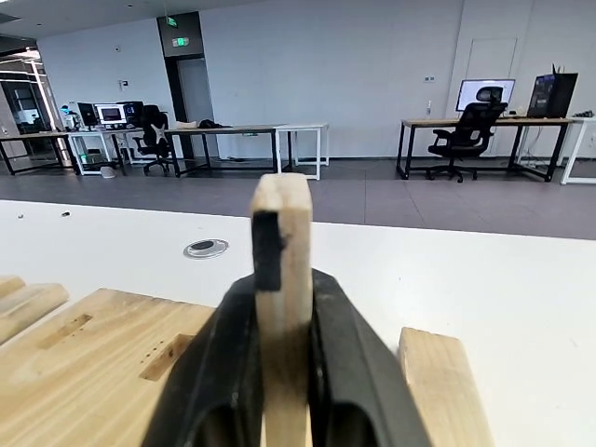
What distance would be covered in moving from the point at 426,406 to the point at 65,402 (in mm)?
194

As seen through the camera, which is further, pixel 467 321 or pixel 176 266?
pixel 176 266

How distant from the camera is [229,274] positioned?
32.4 cm

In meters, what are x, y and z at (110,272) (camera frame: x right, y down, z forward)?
(-0.223, 0.033, 0.342)

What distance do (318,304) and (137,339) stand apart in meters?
0.172

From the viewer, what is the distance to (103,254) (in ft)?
1.258

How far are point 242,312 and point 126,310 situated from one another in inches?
7.61

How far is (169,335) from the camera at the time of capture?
7.58 inches

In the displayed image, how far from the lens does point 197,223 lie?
460 mm

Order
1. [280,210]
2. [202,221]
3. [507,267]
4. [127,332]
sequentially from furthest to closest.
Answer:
[202,221] > [507,267] > [127,332] > [280,210]

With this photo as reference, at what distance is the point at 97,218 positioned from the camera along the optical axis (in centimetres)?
51.3

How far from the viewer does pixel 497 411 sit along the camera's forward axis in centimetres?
17.2

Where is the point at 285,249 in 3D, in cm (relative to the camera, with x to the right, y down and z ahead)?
(-0.2, 0.1, 6.0)

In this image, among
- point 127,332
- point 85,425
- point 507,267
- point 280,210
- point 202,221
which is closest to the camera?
point 280,210

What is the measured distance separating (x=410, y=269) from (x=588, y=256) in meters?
0.205

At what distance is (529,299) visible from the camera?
257 mm

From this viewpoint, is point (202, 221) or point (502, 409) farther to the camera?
point (202, 221)

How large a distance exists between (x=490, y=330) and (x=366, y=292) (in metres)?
0.103

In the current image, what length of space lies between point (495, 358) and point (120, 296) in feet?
0.959

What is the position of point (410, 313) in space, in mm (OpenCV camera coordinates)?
(102, 61, 251)

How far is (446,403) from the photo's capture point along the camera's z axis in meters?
0.145

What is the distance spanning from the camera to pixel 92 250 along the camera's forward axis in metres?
0.401

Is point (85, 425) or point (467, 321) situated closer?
point (85, 425)
